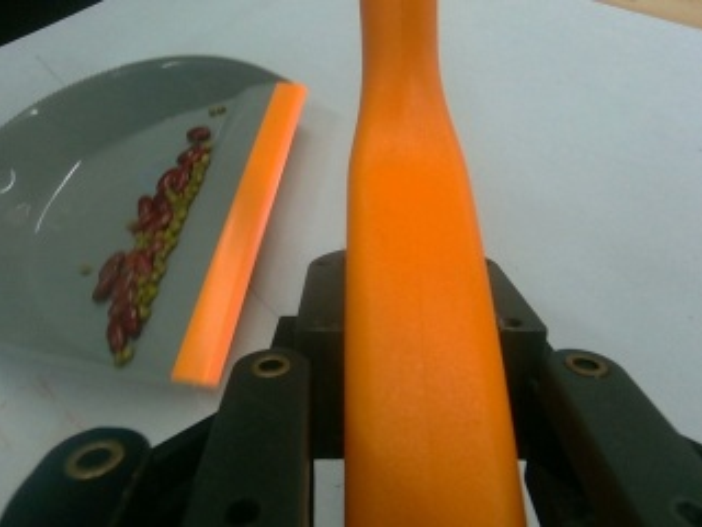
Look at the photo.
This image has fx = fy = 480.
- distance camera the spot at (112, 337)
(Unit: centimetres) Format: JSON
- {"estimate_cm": 20.7}
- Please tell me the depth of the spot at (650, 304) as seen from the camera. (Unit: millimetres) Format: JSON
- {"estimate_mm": 182}
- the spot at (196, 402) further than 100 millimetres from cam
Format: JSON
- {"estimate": true}
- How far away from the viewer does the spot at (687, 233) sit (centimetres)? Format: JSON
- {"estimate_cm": 19.8}
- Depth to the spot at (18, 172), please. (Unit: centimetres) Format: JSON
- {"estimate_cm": 25.9}
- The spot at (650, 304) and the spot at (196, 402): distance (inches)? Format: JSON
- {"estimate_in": 7.1}
